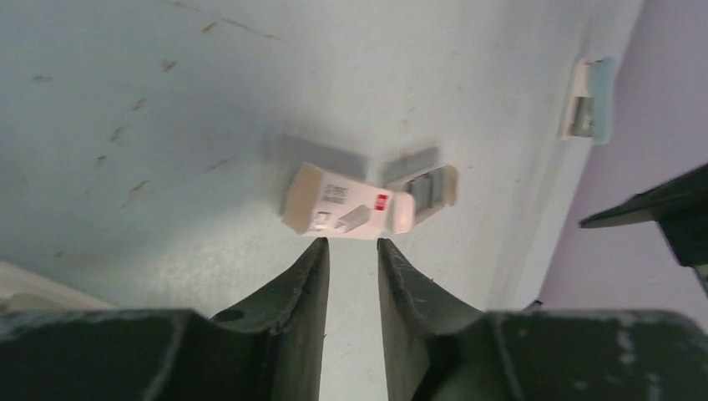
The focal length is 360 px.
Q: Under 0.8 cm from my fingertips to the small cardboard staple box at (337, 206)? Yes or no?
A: No
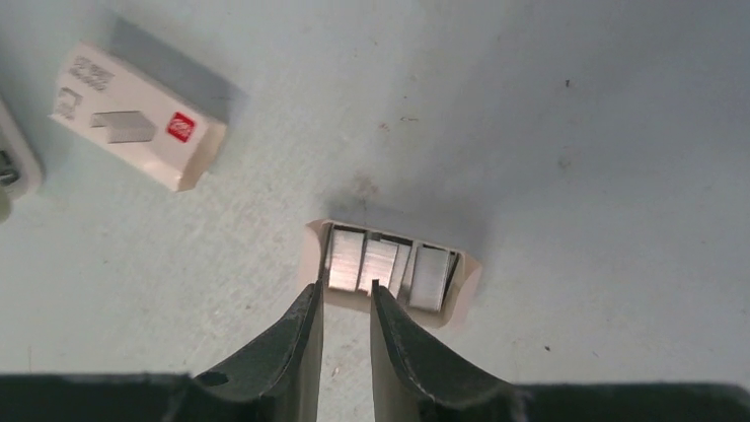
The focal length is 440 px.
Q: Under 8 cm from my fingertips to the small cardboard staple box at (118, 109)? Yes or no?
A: No
